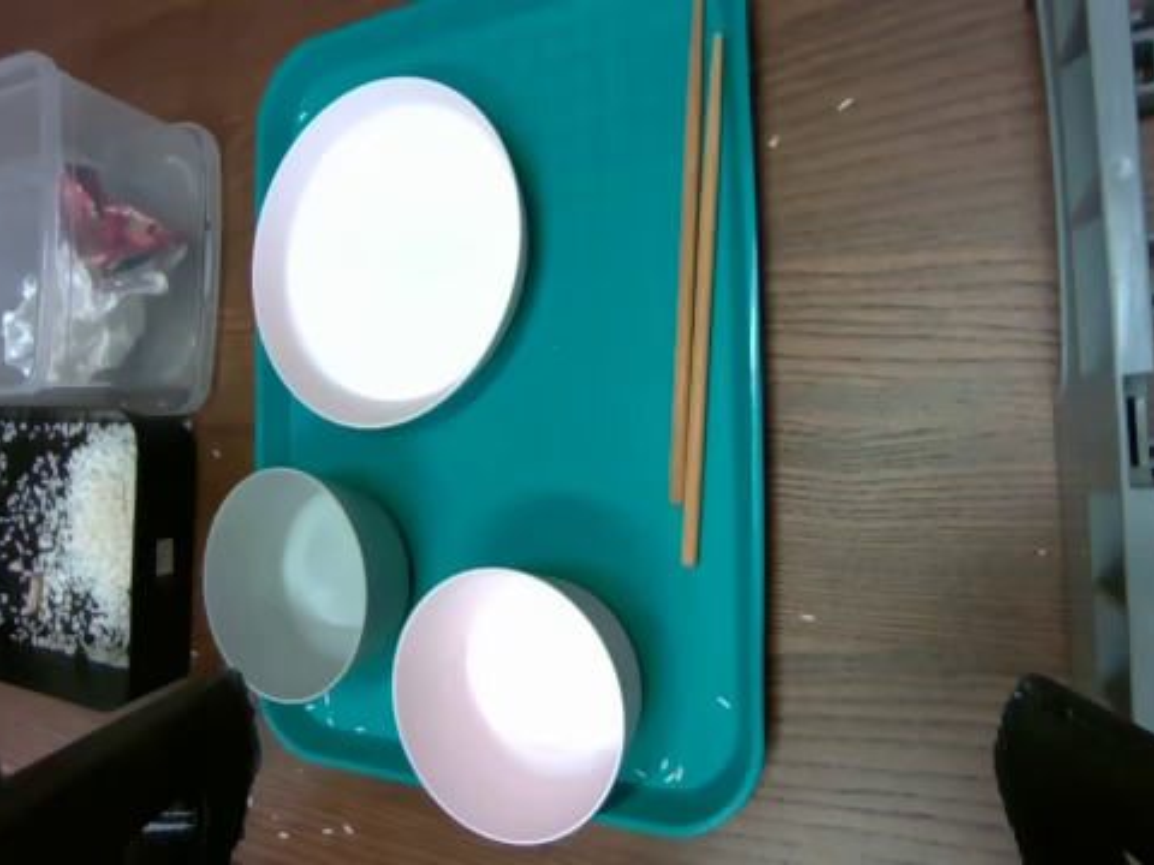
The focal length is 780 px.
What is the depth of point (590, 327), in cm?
37.9
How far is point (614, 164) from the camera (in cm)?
37.6
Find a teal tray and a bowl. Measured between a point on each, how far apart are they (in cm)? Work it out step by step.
Teal tray: pixel (520, 479), depth ≈ 39.4 cm
Bowl: pixel (306, 565), depth ≈ 45.1 cm
Difference across the image ≈ 14.3 cm
Depth difference = 45.1 - 39.4 = 5.7 cm
Distance = √(difference across the image² + depth difference²) = √(14.3² + 5.7²) = 15.4 cm
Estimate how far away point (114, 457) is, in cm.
53.4
